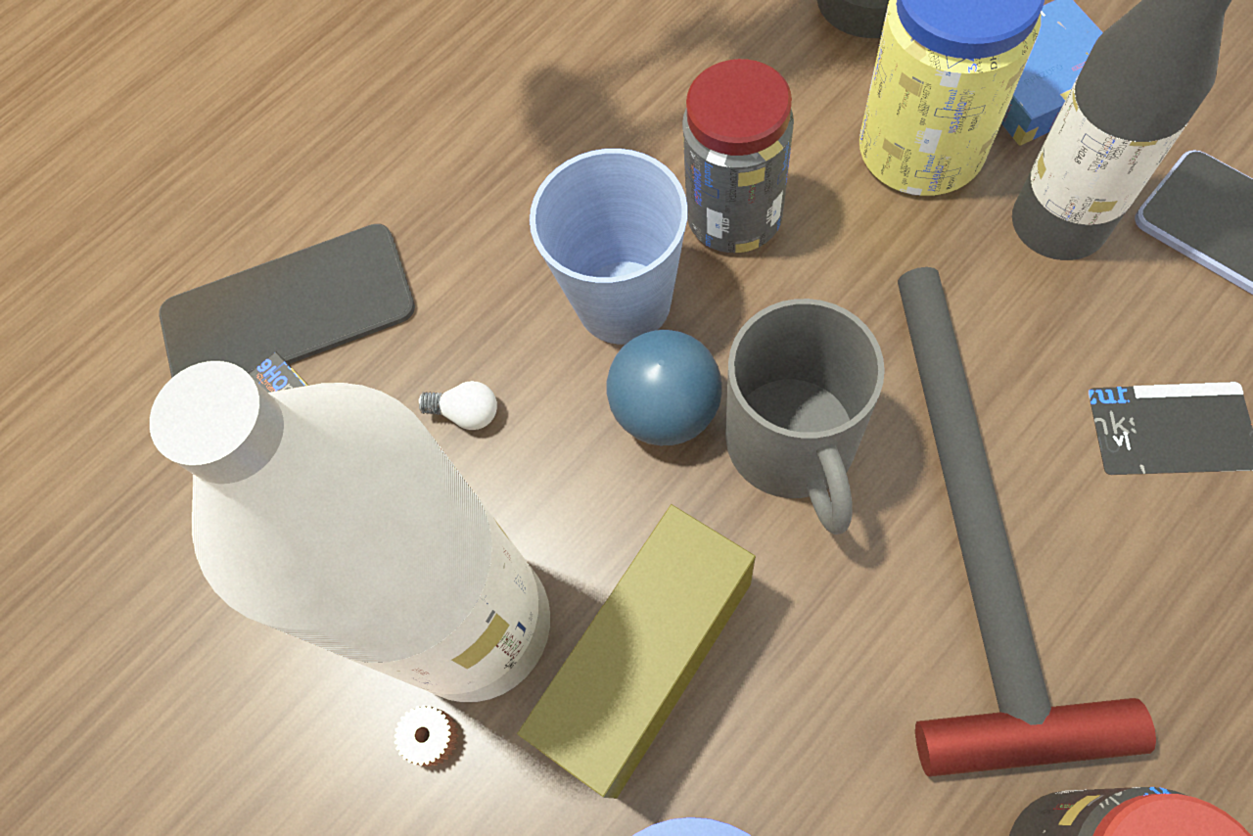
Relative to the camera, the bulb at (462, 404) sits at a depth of 0.562 m.
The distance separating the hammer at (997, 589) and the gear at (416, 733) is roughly 0.315 m.
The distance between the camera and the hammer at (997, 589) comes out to 0.499 m.
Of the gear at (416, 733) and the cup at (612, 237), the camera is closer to the gear.
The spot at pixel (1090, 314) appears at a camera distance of 0.581 m.
